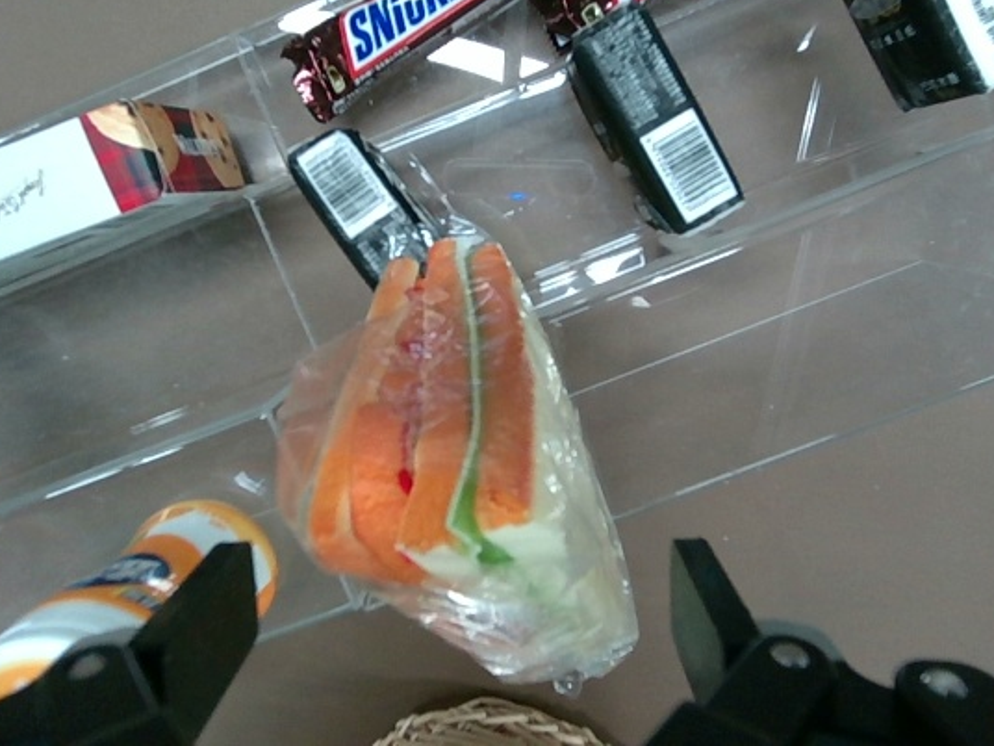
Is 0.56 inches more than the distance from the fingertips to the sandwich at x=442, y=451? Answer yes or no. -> no
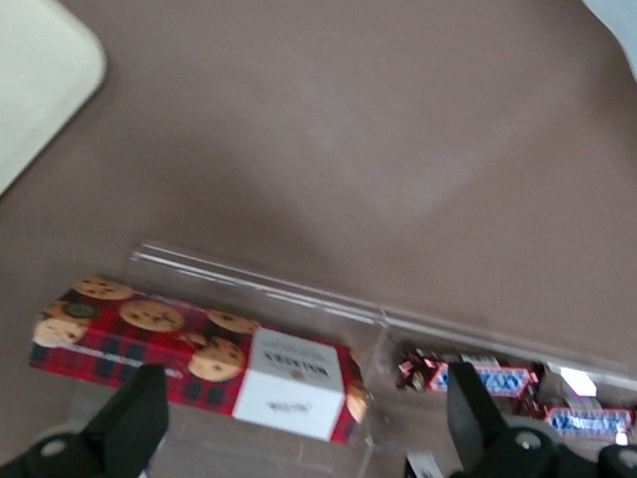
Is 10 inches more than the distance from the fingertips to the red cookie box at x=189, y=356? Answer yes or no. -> yes
